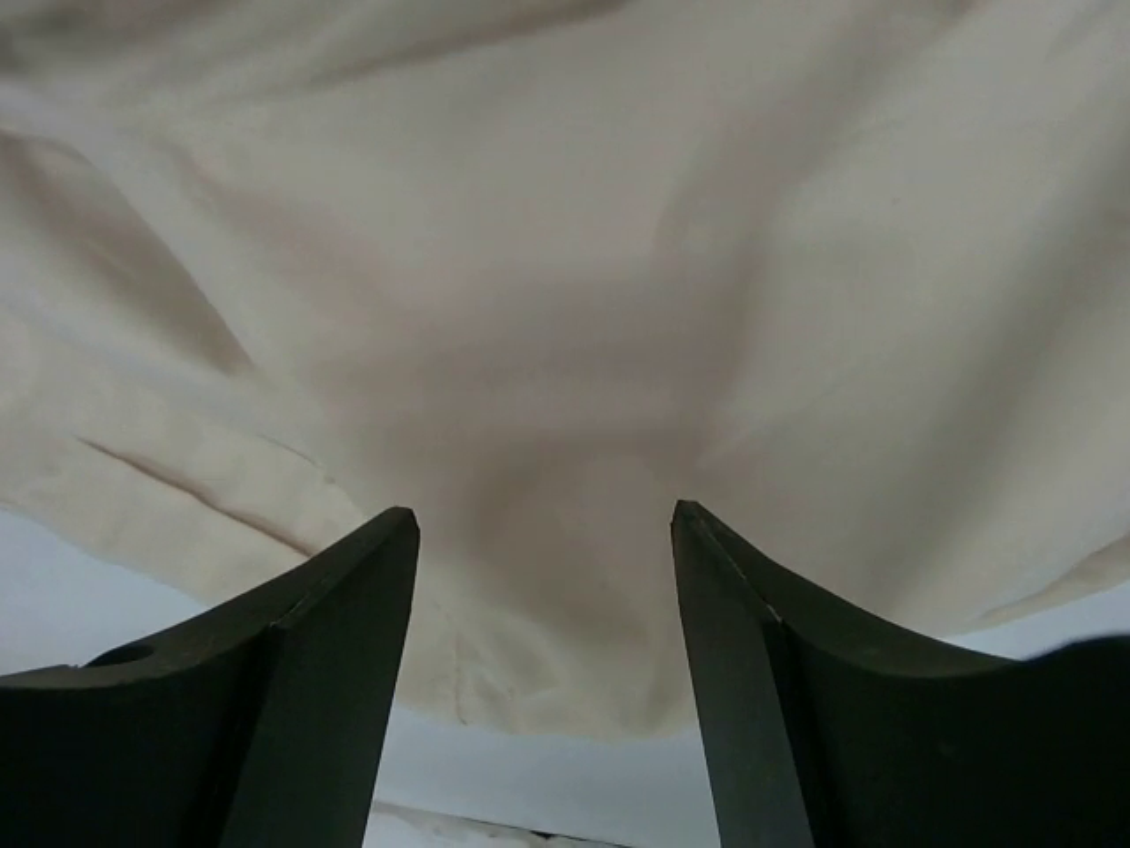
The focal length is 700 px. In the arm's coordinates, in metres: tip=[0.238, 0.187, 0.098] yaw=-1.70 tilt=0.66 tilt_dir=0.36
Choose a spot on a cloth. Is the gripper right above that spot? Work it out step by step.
Cloth: at (532, 272)
Spot straight below the gripper: (631, 425)
Offset right in the image ≈ -0.030 m
Offset up in the image ≈ 0.045 m
Image right, in the arm's axes = (cos(yaw), sin(yaw)) = (cos(-1.70), sin(-1.70)) = (-0.129, -0.992)
Image up, in the arm's axes = (-sin(yaw), cos(yaw)) = (0.992, -0.129)
Move = offset right * image right + offset up * image up = -0.030 * (-0.129, -0.992) + 0.045 * (0.992, -0.129) = (0.049, 0.024) m
Target = tip + move = (0.238, 0.187) + (0.049, 0.024) = (0.287, 0.211) m
Length of the move = sqrt(0.049^2 + 0.024^2) = 0.055 m
Lined up (within 0.02 m)? 0.055 >= 0.02, so no
